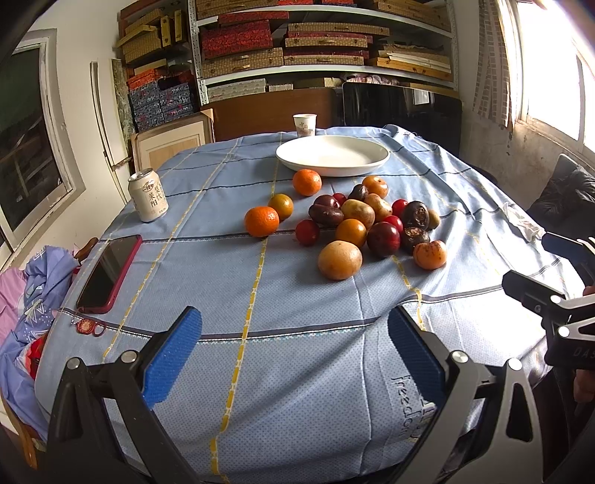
**Counting the speckled fruit at pixel (339, 259) and the phone, how many lie further left in the image than the phone: one or none?
[1] one
[2] none**
[2] none

**Asked which side of the phone the speckled fruit at pixel (339, 259) is on, which answer would be the truth, left or right?
[1] right
[2] left**
[1] right

